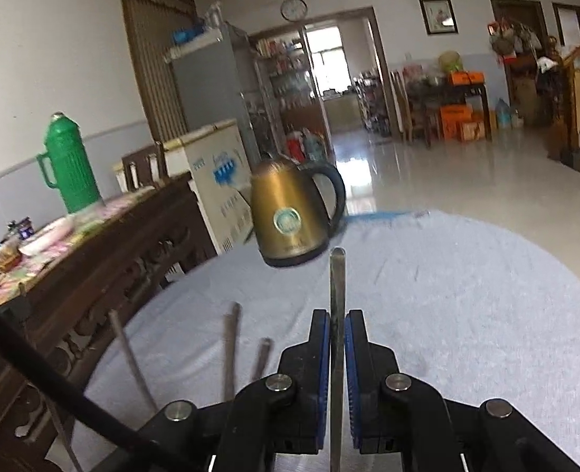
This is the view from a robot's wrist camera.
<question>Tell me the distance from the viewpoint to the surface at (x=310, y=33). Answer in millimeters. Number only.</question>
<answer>4073</answer>
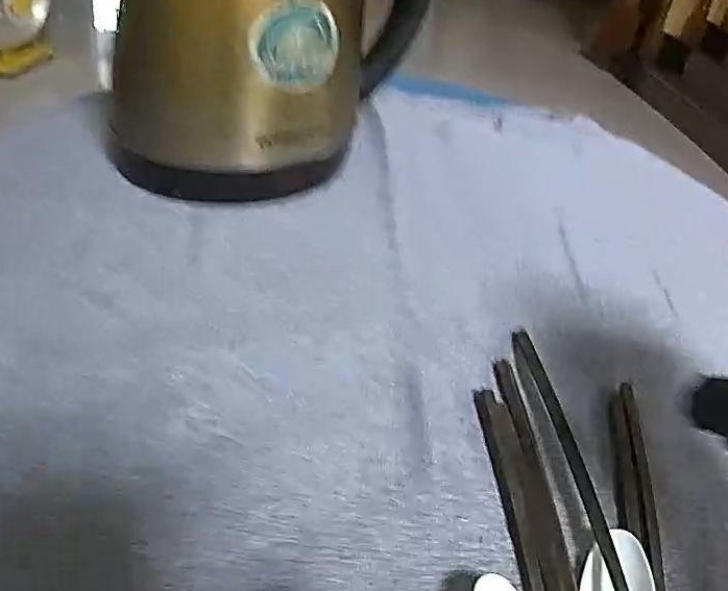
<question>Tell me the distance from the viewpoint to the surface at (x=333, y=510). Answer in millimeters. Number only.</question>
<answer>223</answer>
